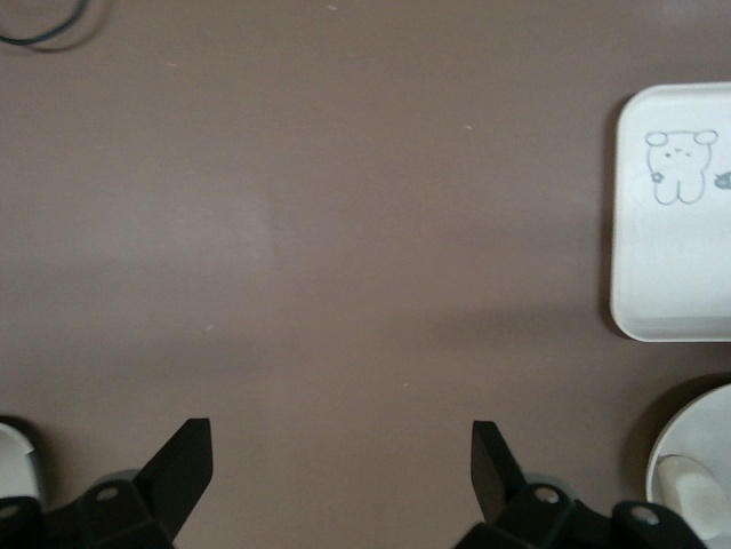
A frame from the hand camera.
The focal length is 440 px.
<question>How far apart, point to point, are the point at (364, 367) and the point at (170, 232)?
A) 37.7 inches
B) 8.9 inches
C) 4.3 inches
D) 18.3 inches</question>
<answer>B</answer>
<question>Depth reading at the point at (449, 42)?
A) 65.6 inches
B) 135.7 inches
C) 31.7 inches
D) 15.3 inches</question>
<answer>D</answer>
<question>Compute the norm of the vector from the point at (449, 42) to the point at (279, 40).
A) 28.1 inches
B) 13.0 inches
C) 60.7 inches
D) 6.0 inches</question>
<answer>D</answer>
